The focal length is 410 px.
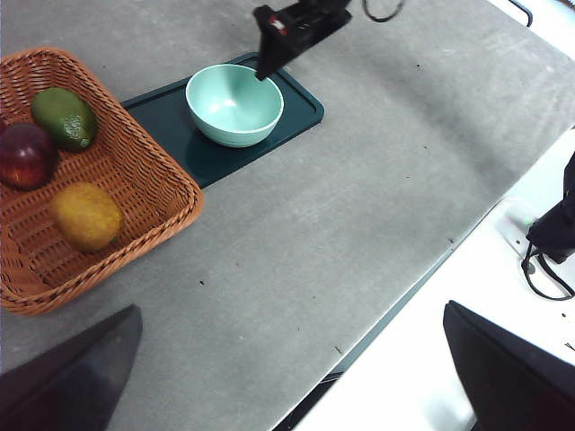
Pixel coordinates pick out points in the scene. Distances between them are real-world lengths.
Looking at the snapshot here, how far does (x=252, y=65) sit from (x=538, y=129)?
19.49 inches

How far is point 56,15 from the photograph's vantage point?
1.974 feet

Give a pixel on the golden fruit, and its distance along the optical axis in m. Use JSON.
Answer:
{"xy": [86, 216], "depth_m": 0.385}

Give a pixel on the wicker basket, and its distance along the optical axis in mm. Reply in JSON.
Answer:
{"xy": [145, 171], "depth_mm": 446}

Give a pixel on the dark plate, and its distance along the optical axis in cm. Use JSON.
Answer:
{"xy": [301, 111], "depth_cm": 59.6}

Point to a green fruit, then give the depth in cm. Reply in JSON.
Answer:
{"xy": [66, 118], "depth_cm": 43.4}

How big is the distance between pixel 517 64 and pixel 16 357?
0.916m

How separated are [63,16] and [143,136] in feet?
1.061

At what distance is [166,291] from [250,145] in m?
0.214

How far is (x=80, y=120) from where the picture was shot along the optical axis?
44.1cm

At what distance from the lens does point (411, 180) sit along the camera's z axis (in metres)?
0.573

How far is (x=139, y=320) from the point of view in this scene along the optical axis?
0.123 metres

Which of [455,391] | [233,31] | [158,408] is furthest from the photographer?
[233,31]

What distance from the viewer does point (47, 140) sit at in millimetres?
415

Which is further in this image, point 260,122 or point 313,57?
point 313,57

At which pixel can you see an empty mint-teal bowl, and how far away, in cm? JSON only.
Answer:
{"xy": [234, 105], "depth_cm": 57.1}

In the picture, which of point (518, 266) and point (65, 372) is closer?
point (65, 372)

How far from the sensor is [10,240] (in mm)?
402

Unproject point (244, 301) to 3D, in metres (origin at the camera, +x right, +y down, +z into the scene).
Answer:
(-0.052, 0.090, 0.429)

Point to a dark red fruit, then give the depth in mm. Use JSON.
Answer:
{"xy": [27, 155], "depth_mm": 398}

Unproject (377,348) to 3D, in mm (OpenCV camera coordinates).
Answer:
(89, 142, 436)

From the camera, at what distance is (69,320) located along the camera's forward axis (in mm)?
383

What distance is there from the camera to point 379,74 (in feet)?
2.265
